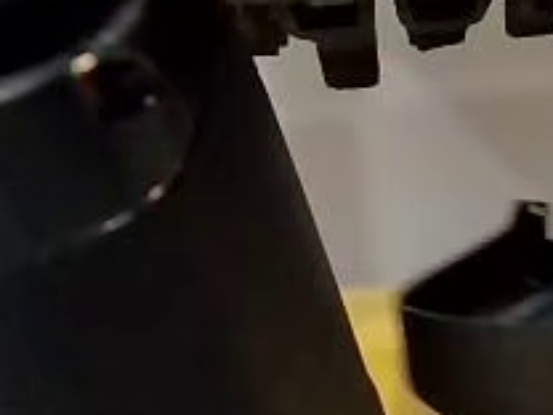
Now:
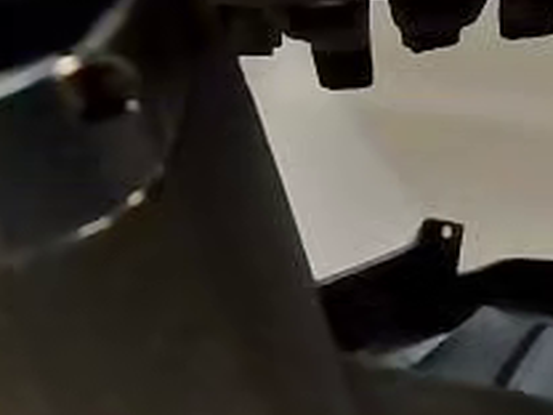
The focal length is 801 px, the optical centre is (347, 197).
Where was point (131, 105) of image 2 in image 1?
on the gripper
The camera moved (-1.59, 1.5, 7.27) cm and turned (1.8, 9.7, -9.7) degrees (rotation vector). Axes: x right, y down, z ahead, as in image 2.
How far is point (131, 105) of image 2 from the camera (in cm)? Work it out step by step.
Same point in image 1: it moves with the camera, so can't triangulate
Estimated depth ≈ 5.5 cm
